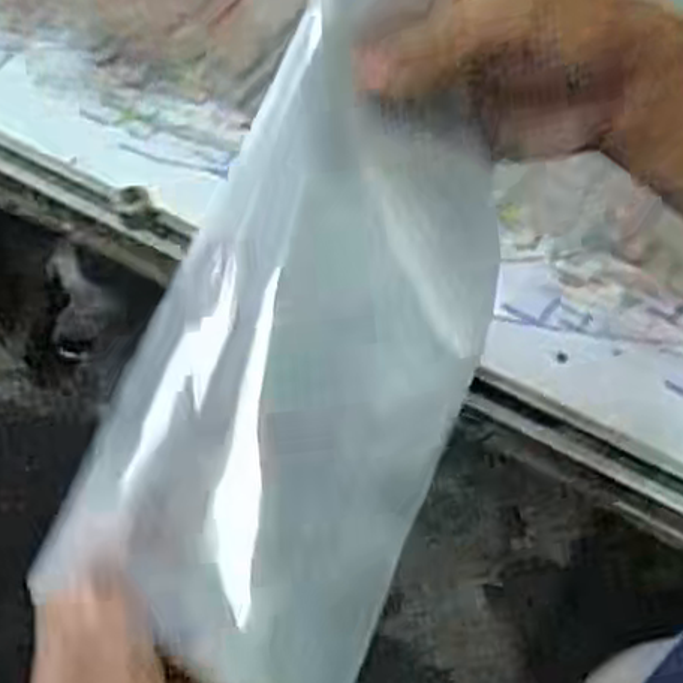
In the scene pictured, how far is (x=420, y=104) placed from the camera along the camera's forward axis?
0.38 metres

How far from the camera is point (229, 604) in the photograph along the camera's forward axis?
316 millimetres

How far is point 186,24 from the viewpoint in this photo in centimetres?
106.6

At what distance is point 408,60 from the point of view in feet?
1.21

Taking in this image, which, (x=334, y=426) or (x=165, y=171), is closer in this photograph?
(x=334, y=426)

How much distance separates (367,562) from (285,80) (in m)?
0.16

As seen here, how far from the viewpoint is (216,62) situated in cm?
102.0

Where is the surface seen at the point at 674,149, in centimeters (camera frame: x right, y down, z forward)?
(13.6, -7.8, 43.9)

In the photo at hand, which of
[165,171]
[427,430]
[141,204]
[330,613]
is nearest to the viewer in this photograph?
[330,613]

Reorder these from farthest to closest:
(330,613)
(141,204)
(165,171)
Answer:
(165,171) → (141,204) → (330,613)

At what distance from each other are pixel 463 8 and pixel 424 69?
0.081 feet

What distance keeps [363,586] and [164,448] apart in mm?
75

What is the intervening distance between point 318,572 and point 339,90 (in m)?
0.16

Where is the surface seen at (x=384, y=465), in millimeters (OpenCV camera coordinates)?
(14, 40, 342)

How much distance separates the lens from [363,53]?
0.36m

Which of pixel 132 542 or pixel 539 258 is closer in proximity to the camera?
pixel 132 542

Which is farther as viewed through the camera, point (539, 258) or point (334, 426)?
point (539, 258)

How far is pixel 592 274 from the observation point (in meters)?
0.86

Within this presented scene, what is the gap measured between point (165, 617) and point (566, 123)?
24.1 centimetres

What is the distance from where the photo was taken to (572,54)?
0.40 m

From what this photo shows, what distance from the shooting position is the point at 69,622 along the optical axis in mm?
328

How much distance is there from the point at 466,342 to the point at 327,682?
126 millimetres

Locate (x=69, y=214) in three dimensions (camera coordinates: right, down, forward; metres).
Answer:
(-0.229, -0.106, 0.922)
